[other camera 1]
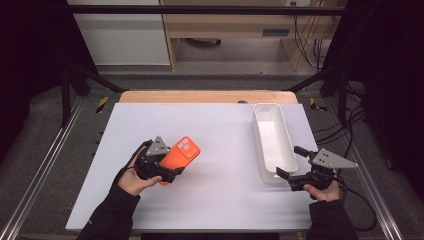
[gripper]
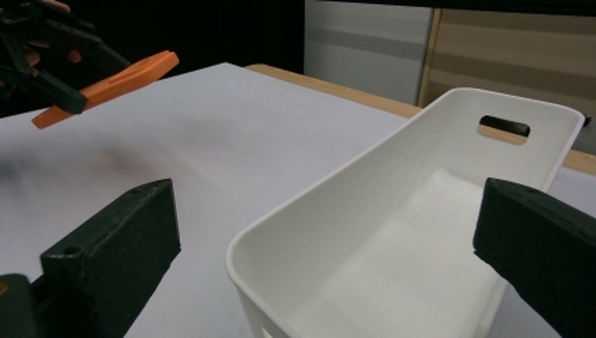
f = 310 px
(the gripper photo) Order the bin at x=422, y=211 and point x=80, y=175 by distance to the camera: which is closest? bin at x=422, y=211
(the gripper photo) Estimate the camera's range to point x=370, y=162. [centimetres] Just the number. 20.3
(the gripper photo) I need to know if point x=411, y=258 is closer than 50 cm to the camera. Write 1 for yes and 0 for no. 1
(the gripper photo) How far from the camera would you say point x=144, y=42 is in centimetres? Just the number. 107.8
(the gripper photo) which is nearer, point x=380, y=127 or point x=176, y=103 point x=380, y=127
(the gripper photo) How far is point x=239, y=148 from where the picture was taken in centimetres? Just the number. 39.3
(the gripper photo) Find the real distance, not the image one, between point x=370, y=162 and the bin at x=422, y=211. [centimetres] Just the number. 11.0
